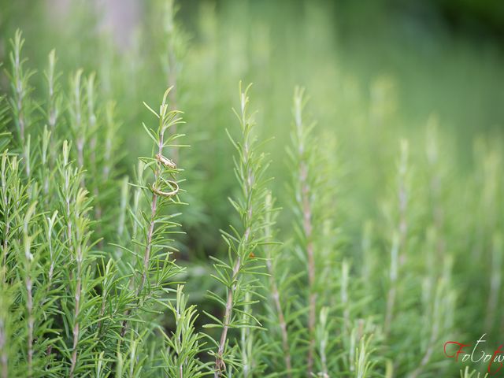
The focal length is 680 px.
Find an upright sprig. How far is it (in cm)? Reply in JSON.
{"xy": [305, 208], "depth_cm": 55.2}
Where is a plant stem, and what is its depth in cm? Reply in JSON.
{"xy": [305, 227], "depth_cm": 55.1}
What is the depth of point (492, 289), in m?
0.669
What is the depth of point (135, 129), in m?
0.672
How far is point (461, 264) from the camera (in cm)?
72.4
